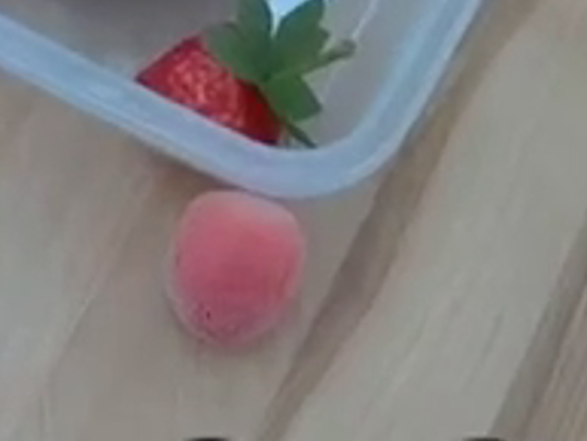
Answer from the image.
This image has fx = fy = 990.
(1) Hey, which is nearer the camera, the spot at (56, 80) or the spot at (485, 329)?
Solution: spot at (56, 80)
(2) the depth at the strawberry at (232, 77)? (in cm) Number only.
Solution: 20.7
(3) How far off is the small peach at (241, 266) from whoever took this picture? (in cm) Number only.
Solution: 19.9
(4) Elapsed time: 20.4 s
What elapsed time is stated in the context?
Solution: The stated elapsed time is 20.4 s.
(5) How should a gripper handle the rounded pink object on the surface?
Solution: Gently, with light pressure
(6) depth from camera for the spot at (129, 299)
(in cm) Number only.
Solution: 22.1
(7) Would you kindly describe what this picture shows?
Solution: A red strawberry with green leaves lies in a translucent plastic container, while a rounded, fuzzy-looking pink object rests on the wood-grained surface beside it.
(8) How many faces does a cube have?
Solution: A cube has six faces.
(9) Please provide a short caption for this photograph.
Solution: Fruit in and beside a container
